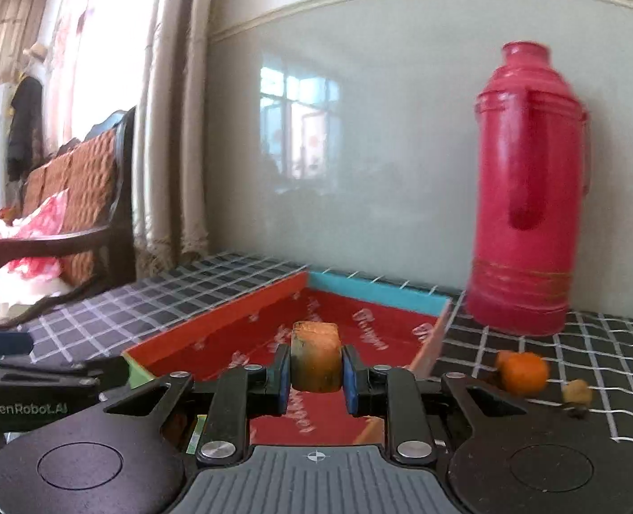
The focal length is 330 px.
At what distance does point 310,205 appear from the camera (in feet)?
2.11

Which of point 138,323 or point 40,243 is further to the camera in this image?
point 40,243

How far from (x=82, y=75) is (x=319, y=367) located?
6.871 ft

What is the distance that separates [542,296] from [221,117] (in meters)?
0.73

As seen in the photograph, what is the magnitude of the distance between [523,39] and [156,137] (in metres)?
0.73

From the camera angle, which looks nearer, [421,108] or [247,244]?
[421,108]

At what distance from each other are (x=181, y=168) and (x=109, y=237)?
261 millimetres

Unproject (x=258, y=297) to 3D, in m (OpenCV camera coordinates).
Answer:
(-0.057, 0.039, 0.322)

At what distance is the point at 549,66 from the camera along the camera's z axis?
0.29 m

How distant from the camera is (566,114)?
10.74 inches

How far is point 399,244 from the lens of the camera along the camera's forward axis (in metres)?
0.56

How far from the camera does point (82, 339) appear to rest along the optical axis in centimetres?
31.5

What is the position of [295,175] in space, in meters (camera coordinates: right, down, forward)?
(-0.041, -0.161, 0.649)

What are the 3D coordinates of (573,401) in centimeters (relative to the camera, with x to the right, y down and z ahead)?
(21.1, 11.4, 19.5)

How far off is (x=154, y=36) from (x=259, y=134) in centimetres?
37.3

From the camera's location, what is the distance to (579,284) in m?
0.40

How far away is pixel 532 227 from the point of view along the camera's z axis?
31.6 cm

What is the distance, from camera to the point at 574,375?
246 mm

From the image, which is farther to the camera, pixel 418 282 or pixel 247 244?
pixel 247 244

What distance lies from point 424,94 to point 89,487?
0.59 metres

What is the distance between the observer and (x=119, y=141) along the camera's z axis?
751 millimetres

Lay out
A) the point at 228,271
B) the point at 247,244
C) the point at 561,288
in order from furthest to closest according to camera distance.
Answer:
the point at 247,244
the point at 228,271
the point at 561,288

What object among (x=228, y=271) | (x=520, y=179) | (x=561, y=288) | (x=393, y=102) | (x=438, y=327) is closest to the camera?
(x=438, y=327)
